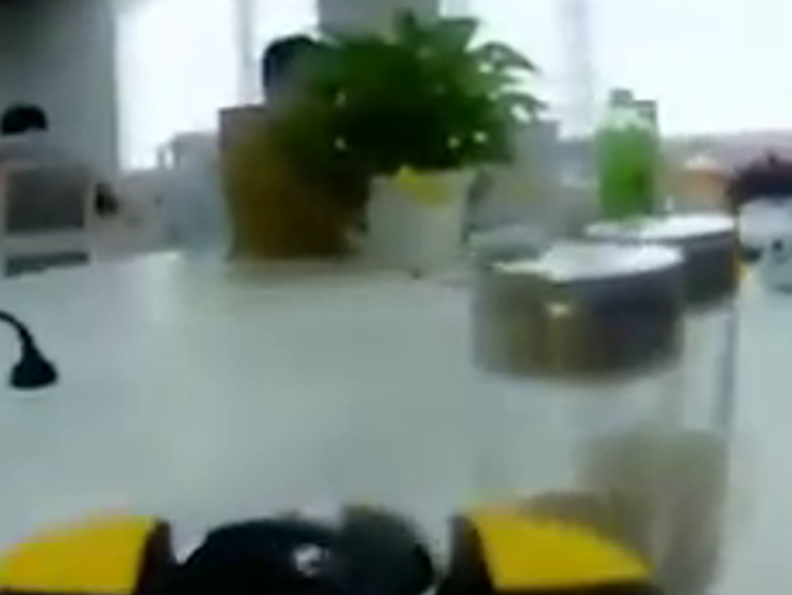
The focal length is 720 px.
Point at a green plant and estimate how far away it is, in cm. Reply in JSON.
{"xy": [423, 91], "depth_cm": 97.3}
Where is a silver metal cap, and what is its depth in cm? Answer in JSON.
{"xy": [568, 313], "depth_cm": 15.8}
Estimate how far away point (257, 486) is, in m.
0.323
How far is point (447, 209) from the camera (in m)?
0.937
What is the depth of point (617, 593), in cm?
7.5
